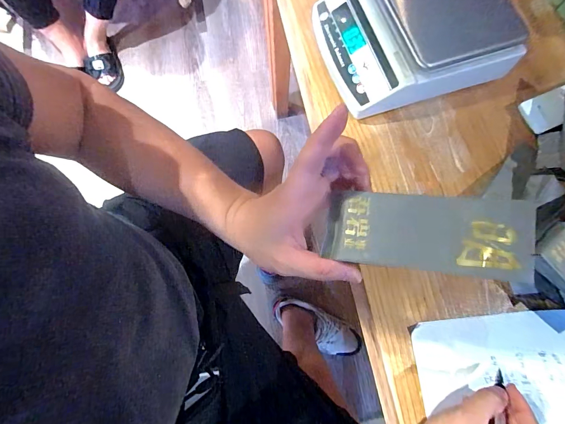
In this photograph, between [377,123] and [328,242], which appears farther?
[377,123]

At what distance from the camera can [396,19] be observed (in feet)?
1.433

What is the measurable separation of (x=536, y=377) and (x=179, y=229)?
502mm

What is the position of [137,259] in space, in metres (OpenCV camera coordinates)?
(-0.148, 0.048, 0.340)

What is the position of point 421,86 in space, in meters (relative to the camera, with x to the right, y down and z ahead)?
(0.181, -0.164, 0.434)

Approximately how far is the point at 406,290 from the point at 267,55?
1.168m

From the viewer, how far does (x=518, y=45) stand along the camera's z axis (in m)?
0.425

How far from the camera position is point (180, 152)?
343mm

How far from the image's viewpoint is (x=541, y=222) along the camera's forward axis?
39.0 cm

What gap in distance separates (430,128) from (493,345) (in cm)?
29.1

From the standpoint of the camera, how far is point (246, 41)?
1.359m

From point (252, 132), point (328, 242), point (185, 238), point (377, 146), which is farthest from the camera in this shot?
point (252, 132)

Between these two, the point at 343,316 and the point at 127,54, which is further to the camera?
the point at 127,54

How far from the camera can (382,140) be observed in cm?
47.4

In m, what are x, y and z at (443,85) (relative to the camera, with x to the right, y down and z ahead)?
(0.218, -0.170, 0.448)

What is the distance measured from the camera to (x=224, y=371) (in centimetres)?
48.1

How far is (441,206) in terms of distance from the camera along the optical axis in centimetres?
24.0

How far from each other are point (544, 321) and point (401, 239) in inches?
11.60

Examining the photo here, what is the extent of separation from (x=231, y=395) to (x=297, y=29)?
56.7 cm

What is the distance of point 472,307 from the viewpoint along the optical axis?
408 mm

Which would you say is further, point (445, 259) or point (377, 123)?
point (377, 123)

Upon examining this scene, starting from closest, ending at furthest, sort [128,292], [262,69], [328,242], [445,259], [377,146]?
[445,259] → [328,242] → [128,292] → [377,146] → [262,69]

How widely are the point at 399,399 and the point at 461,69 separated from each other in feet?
1.369
